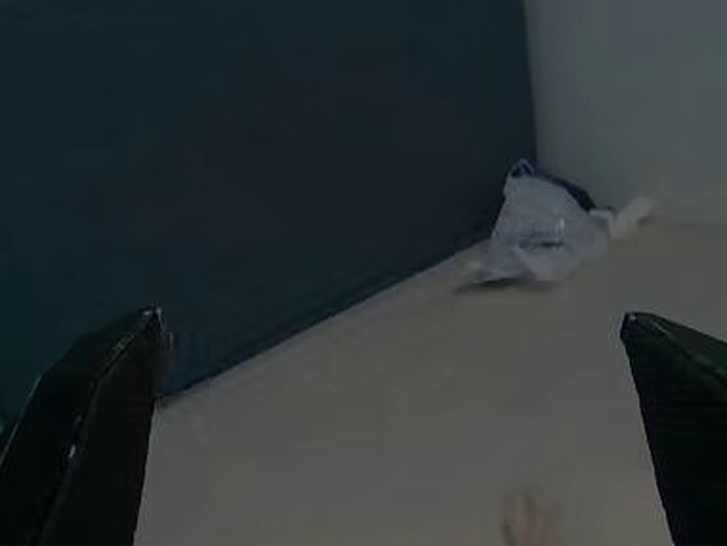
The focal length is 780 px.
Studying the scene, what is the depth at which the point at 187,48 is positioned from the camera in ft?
2.841

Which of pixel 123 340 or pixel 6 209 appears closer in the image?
pixel 123 340

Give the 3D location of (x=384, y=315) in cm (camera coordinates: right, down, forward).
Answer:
(2.7, 5.7, 104.6)

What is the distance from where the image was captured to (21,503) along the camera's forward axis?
0.235 ft

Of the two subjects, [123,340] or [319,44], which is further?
[319,44]

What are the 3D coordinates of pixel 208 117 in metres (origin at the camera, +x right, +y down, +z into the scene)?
(-0.183, -0.183, 0.899)

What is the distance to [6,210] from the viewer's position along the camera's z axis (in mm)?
819

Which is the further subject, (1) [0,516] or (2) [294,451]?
(2) [294,451]

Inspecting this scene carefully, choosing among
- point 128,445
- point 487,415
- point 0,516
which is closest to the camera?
point 0,516

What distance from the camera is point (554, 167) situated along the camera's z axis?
4.050 feet

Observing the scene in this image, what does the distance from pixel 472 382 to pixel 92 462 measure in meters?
0.801

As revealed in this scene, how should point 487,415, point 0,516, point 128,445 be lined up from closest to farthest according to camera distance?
point 0,516
point 128,445
point 487,415

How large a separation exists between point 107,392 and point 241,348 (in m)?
0.929

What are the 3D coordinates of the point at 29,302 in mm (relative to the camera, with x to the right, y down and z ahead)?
(-373, 33, 851)

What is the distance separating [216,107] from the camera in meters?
0.900

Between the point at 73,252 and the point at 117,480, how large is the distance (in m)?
0.832

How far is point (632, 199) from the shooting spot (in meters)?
1.144

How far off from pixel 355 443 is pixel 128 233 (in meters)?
0.352

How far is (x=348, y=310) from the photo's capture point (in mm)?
1080

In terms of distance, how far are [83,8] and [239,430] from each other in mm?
492

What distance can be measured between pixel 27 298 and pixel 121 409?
83.2 cm

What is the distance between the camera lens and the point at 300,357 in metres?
0.988

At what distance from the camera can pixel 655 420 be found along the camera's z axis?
10.8 centimetres
